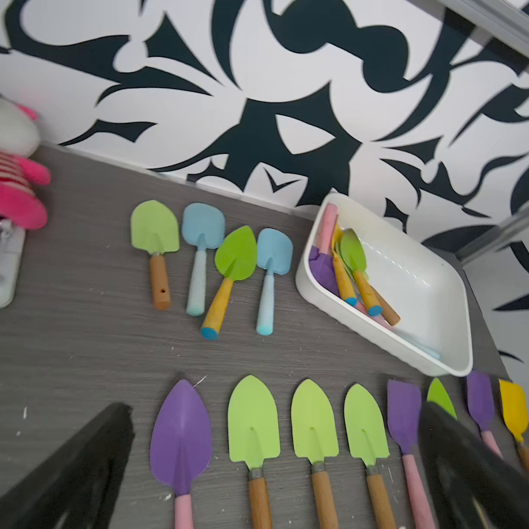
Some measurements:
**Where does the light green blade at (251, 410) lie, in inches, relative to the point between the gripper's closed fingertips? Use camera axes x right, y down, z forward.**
(-0.9, 5.9, 12.2)

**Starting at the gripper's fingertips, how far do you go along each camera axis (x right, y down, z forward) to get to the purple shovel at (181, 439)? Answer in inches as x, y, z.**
(-4.1, 6.2, 10.1)

